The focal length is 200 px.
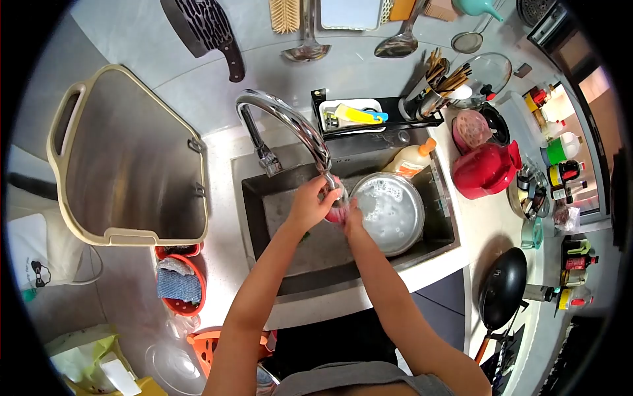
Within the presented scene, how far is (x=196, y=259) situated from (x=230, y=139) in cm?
38.5

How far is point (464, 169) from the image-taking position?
545mm

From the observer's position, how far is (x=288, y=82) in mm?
432

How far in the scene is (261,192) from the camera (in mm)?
713

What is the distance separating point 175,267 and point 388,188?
73.9 centimetres

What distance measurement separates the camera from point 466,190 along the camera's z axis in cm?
54.3

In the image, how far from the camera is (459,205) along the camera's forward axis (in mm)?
575

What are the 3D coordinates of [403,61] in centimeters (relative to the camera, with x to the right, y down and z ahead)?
(22.5, -35.6, 39.8)

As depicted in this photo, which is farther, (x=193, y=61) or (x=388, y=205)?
(x=388, y=205)

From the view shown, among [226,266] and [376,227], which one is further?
[376,227]

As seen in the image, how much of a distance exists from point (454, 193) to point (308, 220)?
1.766ft

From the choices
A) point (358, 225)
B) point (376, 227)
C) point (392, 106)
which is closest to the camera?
point (358, 225)

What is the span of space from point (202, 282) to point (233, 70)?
506 millimetres

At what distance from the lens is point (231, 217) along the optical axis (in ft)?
1.79

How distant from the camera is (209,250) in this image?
1.707ft

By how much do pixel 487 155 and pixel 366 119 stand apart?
417mm

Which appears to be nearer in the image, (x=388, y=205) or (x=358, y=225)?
(x=358, y=225)

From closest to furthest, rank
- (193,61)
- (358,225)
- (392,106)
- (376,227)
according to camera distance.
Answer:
(193,61)
(358,225)
(392,106)
(376,227)

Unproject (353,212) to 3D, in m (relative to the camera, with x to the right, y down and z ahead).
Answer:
(0.095, 0.034, 0.516)

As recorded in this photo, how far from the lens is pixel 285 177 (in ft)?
2.22

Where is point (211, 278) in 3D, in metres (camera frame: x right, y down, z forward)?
(-0.306, 0.229, 0.504)

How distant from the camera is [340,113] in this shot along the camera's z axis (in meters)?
0.52

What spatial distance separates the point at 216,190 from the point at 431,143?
65.8 cm
